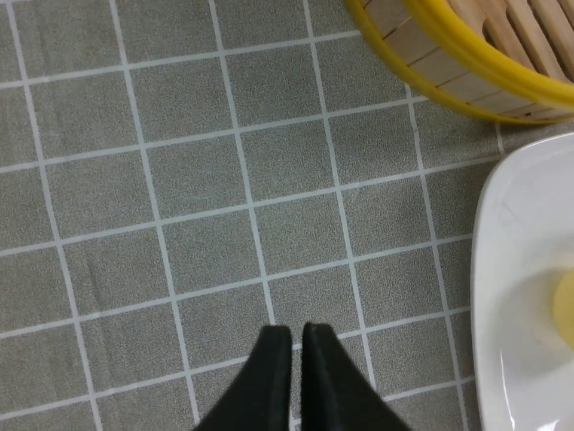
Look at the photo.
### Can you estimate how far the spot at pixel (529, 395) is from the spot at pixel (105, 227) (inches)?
9.8 in.

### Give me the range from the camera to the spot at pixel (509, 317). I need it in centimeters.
30.1 cm.

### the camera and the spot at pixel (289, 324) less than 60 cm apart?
Yes.

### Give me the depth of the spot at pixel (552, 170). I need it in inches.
12.0 in.

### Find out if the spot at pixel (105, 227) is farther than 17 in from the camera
No.

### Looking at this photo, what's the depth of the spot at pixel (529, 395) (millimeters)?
305 mm.

